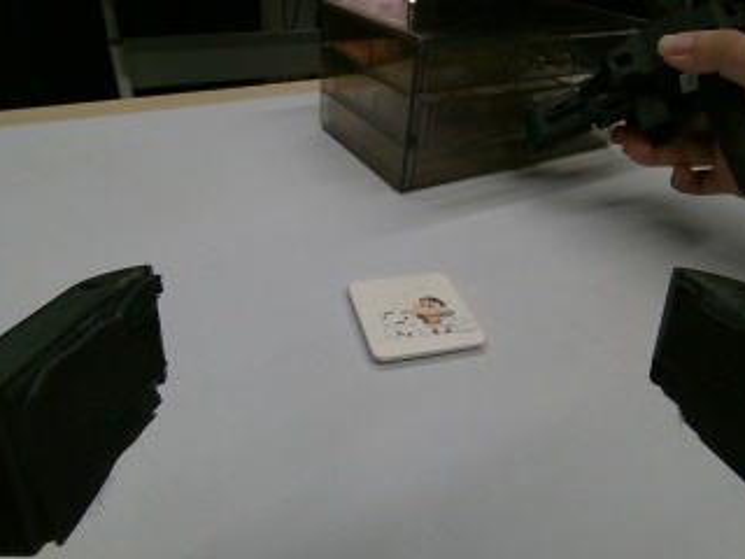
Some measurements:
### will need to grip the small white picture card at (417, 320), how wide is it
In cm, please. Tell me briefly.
The breadth of the small white picture card at (417, 320) is about 5.6 centimeters.

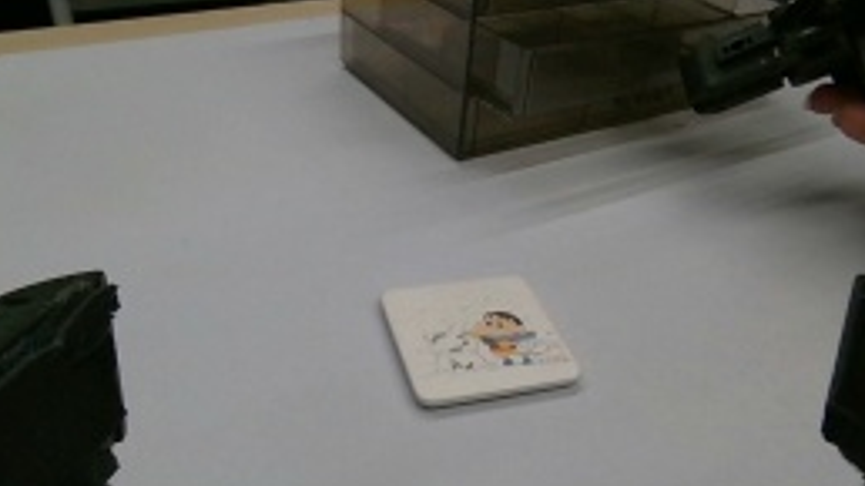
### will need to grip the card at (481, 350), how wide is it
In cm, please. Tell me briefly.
The breadth of the card at (481, 350) is about 5.6 centimeters.

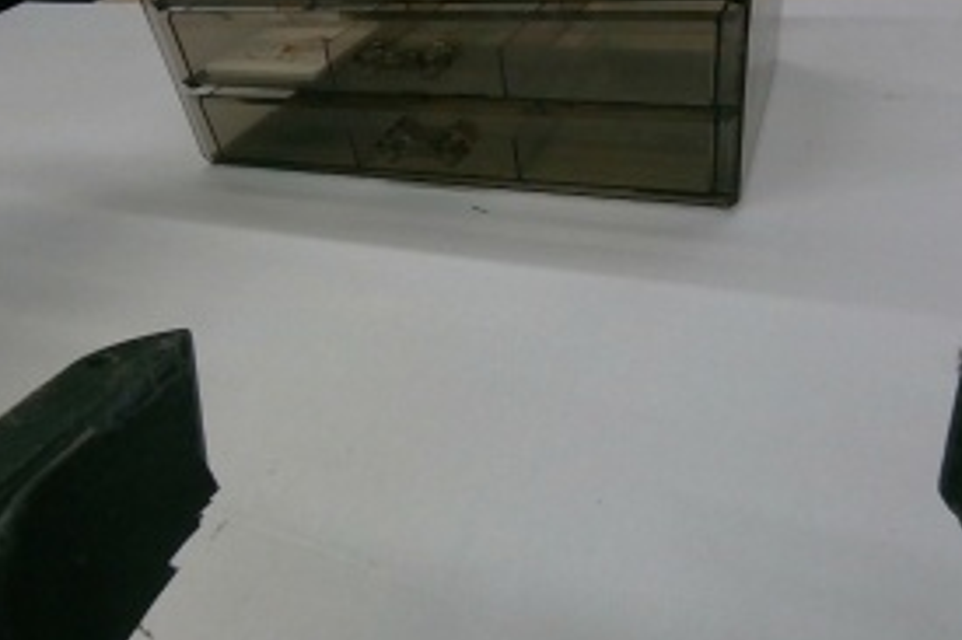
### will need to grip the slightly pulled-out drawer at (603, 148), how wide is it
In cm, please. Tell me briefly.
The breadth of the slightly pulled-out drawer at (603, 148) is about 3.0 centimeters.

